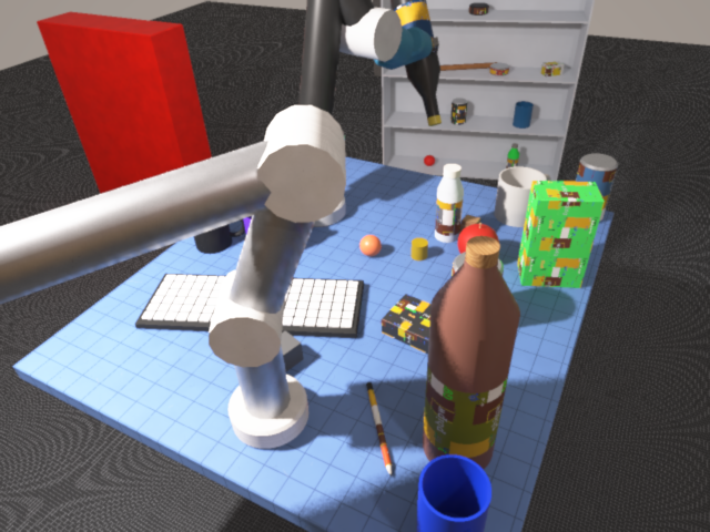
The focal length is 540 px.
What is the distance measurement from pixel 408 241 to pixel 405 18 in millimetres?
506

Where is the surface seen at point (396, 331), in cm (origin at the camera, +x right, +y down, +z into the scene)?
(6.3, 10.0, 82.8)

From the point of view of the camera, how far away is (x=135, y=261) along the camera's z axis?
2291mm

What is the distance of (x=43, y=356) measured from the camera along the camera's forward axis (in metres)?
0.84

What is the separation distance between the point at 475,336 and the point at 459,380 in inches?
2.55

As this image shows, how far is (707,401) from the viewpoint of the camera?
161.6 cm

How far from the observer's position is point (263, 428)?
26.72 inches

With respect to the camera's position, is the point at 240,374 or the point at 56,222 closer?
the point at 56,222

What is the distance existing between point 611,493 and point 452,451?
3.349 ft

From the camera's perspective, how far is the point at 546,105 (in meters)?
2.62

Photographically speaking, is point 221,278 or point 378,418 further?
point 221,278

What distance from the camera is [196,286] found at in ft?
3.07

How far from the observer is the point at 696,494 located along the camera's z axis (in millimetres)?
1392

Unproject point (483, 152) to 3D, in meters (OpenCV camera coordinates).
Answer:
(0.667, -0.592, 2.836)

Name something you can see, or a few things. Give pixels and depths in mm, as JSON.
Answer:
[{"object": "pen", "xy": [379, 428], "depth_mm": 703}, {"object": "ball", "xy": [371, 245], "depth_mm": 985}, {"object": "keyboard", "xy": [303, 309], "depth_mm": 877}, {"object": "cap", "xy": [419, 248], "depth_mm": 978}]

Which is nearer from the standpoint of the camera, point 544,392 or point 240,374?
point 240,374

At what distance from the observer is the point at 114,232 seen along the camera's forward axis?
0.44m

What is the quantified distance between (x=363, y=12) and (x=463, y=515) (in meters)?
0.78
